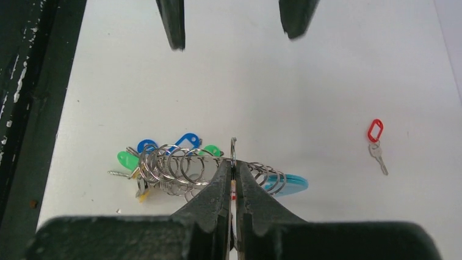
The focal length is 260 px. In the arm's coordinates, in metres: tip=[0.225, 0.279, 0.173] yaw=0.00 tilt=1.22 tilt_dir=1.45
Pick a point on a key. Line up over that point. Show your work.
Key: pixel (375, 150)
Going straight down, the gripper lands at: (188, 194)
Offset right in the picture ≈ 0.296 m
Offset up in the picture ≈ 0.077 m
Picture right, in the arm's axes = (cos(yaw), sin(yaw)) = (cos(0.00), sin(0.00)) = (1.000, 0.000)
Picture up, in the arm's axes = (-sin(yaw), cos(yaw)) = (0.000, 1.000)
Move = offset right × picture right + offset up × picture up = 0.296 × (1.000, 0.000) + 0.077 × (0.000, 1.000) = (0.296, 0.077) m
Goal = tip + move = (0.225, 0.279) + (0.296, 0.077) = (0.521, 0.356) m
Length of the move = √(0.296² + 0.077²) = 0.306 m
Already lined up (within 0.02 m)? 0.306 ≥ 0.02, so no
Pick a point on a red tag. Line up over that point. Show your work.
Red tag: pixel (375, 130)
Going straight down, the gripper lands at: (188, 194)
Offset right in the picture ≈ 0.303 m
Offset up in the picture ≈ 0.110 m
Picture right, in the arm's axes = (cos(yaw), sin(yaw)) = (cos(0.00), sin(0.00)) = (1.000, 0.000)
Picture up, in the arm's axes = (-sin(yaw), cos(yaw)) = (0.000, 1.000)
Move = offset right × picture right + offset up × picture up = 0.303 × (1.000, 0.000) + 0.110 × (0.000, 1.000) = (0.303, 0.110) m
Goal = tip + move = (0.225, 0.279) + (0.303, 0.110) = (0.528, 0.389) m
Length of the move = √(0.303² + 0.110²) = 0.322 m
Already lined up (within 0.02 m)? 0.322 ≥ 0.02, so no
